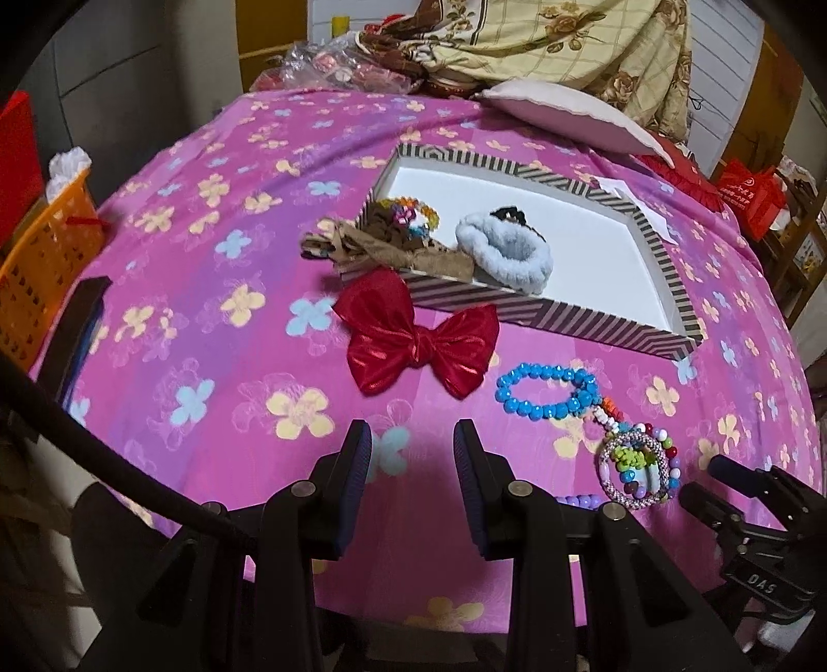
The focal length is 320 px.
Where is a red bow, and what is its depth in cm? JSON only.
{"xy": [377, 309], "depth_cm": 19.9}
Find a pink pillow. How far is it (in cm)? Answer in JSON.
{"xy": [569, 112], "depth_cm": 41.3}
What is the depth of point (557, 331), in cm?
23.7
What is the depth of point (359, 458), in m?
0.099
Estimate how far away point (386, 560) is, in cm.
14.9
